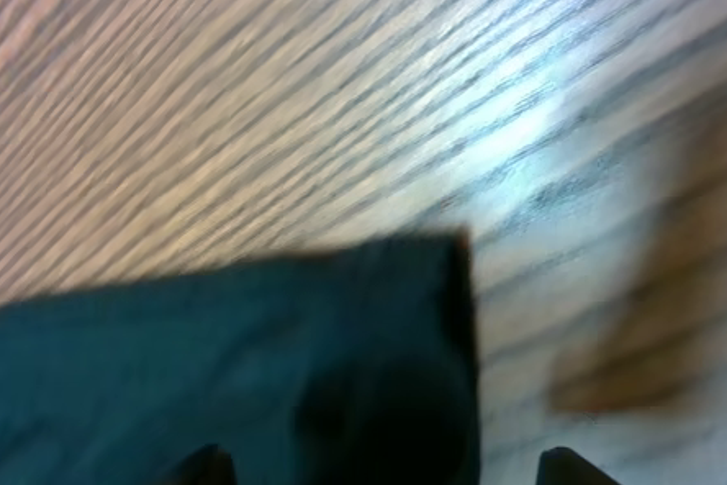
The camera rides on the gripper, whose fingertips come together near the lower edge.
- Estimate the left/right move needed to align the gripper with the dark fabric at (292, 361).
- Left: 2.2 cm.
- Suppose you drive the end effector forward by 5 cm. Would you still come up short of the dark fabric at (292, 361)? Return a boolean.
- False
